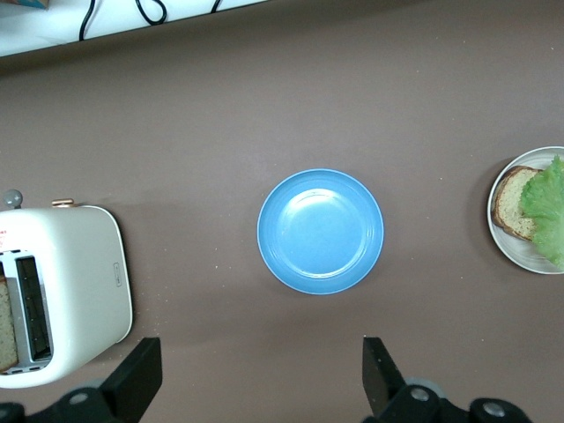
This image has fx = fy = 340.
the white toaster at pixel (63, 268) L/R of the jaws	Left
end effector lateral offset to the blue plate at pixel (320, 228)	6.7 cm right
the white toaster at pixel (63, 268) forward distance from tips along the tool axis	25.5 cm
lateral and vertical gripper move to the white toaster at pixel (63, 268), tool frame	26.5 cm left / 2.6 cm down
